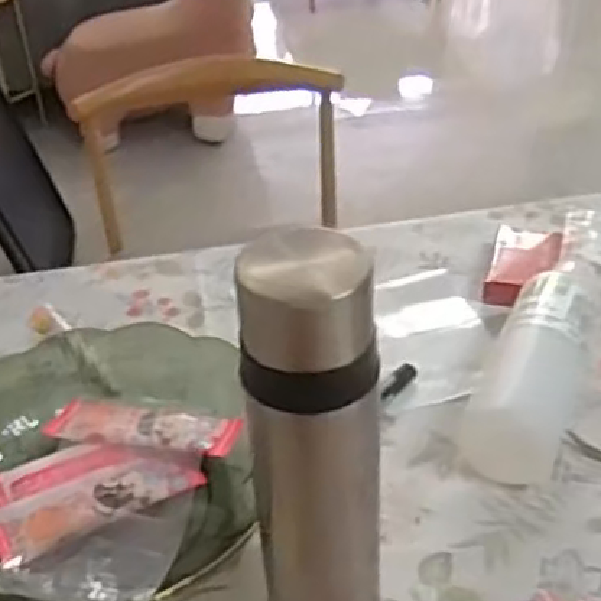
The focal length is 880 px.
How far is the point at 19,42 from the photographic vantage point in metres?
2.672

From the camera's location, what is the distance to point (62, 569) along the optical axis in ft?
1.693

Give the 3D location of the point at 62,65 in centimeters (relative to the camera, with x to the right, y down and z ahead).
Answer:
(-70.5, -69.5, 261.0)

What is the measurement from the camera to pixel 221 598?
0.510 metres

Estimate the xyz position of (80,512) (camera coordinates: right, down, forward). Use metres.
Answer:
(-0.141, 0.135, 0.554)

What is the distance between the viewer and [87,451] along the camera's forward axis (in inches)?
23.71

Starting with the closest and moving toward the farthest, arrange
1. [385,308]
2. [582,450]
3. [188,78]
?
[582,450] < [385,308] < [188,78]

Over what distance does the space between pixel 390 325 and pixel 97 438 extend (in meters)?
0.259

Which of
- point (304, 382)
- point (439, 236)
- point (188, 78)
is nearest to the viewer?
point (304, 382)

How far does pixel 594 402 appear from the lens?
63.6 centimetres

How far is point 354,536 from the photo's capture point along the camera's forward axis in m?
0.449

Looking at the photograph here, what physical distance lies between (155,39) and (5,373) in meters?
2.127

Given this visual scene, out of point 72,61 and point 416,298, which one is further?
point 72,61

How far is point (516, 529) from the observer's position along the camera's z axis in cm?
54.7

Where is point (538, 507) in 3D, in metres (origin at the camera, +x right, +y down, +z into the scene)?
(0.151, 0.132, 0.561)

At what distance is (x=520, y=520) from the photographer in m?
0.552

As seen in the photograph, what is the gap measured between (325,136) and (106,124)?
57.77 inches

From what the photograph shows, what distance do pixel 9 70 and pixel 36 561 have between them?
2449 mm

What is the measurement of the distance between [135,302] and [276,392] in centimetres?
39.5

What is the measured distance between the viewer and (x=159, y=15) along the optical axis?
8.452ft

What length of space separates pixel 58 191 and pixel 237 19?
0.762 m

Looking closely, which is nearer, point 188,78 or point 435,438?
point 435,438

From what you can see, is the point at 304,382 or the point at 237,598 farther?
the point at 237,598
